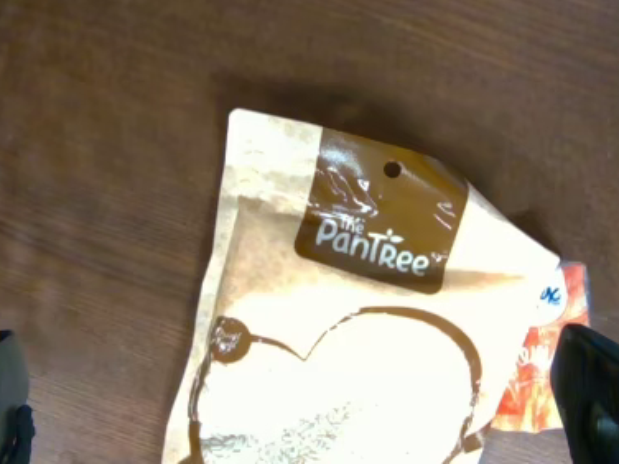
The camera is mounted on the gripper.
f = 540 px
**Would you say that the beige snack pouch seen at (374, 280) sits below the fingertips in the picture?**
no

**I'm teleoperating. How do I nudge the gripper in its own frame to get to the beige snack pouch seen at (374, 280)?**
right by 0.038 m, down by 0.081 m and forward by 0.127 m

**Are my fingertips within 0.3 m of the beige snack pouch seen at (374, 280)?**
yes

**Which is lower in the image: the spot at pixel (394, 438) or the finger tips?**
the spot at pixel (394, 438)

